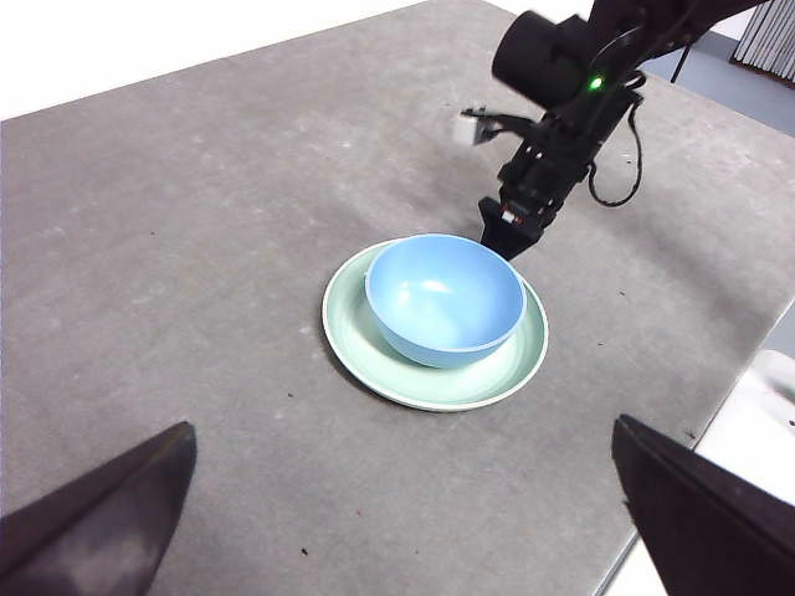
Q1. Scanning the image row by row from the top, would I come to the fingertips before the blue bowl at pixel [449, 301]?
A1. No.

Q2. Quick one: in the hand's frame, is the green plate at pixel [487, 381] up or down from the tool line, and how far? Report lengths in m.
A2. The gripper should go 0.165 m down.

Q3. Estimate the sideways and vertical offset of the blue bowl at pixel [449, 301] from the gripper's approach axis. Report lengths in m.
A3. Shift 0.039 m to the right and 0.117 m down.

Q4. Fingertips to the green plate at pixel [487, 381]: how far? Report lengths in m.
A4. I estimate 0.370 m.

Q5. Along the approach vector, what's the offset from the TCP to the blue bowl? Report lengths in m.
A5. 0.393 m ahead.

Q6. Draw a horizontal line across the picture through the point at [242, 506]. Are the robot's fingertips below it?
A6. No.

